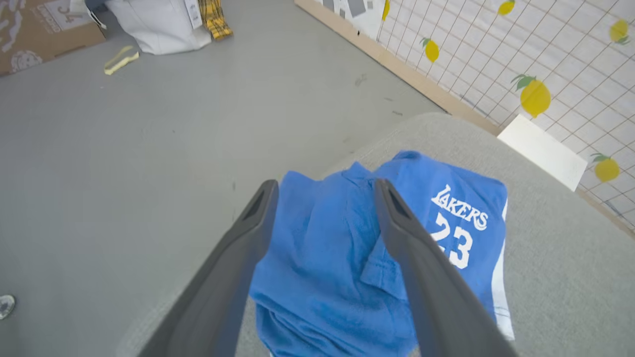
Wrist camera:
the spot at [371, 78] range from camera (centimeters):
96
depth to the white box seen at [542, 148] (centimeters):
62
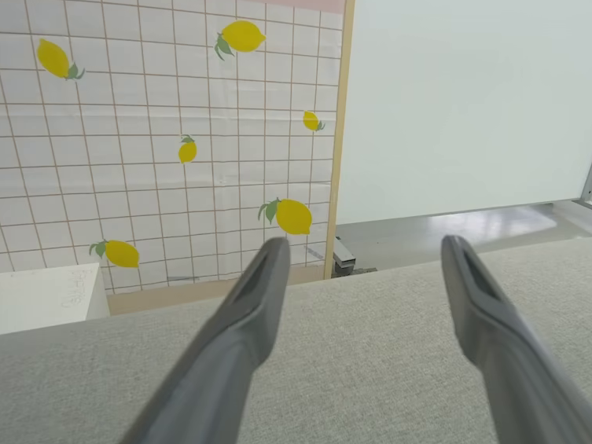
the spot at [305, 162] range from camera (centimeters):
79
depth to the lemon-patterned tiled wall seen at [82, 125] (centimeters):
66
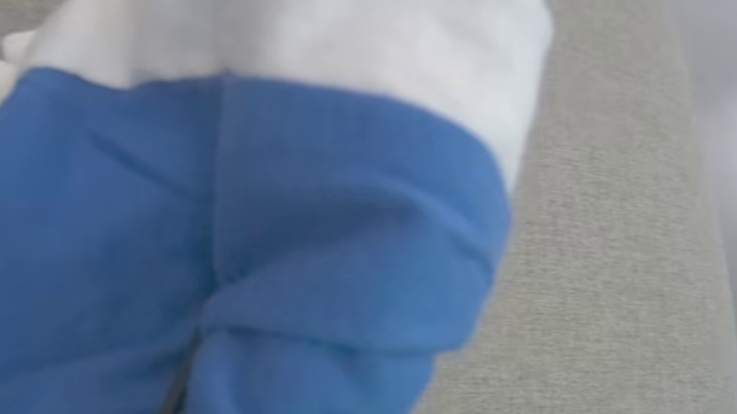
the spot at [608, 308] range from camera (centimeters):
24
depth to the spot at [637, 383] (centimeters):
23
